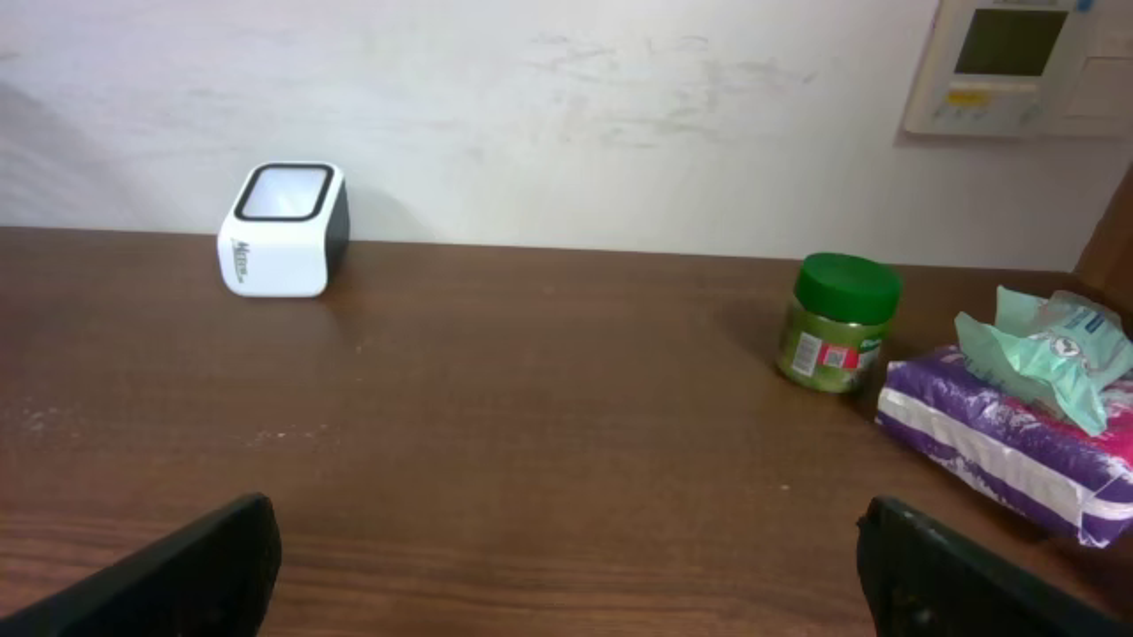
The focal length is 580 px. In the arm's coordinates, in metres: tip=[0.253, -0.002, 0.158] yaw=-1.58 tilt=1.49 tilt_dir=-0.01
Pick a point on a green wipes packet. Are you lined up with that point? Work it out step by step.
Green wipes packet: pixel (1052, 353)
Spot straight below the gripper: below the image
Gap right in the image ≈ 0.260 m
Gap up in the image ≈ 0.189 m
Image right, in the arm's axes = (cos(yaw), sin(yaw)) = (cos(-1.58), sin(-1.58)) = (-0.009, -1.000)
Image up, in the arm's axes = (-sin(yaw), cos(yaw)) = (1.000, -0.009)
Move = gap right × image right + gap up × image up = 0.260 × (-0.009, -1.000) + 0.189 × (1.000, -0.009) = (0.187, -0.262) m
Goal = tip + move = (0.253, -0.002) + (0.187, -0.262) = (0.440, -0.264) m
Distance to move = √(0.187² + (-0.262)²) = 0.322 m
Lined up (within 0.02 m)? 0.322 ≥ 0.02, so no
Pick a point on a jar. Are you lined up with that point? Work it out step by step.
Jar: pixel (847, 289)
Spot straight below the gripper: below the image
Gap right in the image ≈ 0.188 m
Gap up in the image ≈ 0.272 m
Image right, in the arm's axes = (cos(yaw), sin(yaw)) = (cos(-1.58), sin(-1.58)) = (-0.009, -1.000)
Image up, in the arm's axes = (-sin(yaw), cos(yaw)) = (1.000, -0.009)
Move = gap right × image right + gap up × image up = 0.188 × (-0.009, -1.000) + 0.272 × (1.000, -0.009) = (0.270, -0.190) m
Goal = tip + move = (0.253, -0.002) + (0.270, -0.190) = (0.523, -0.192) m
Distance to move = √(0.270² + (-0.190)²) = 0.330 m
Lined up (within 0.02 m)? 0.330 ≥ 0.02, so no
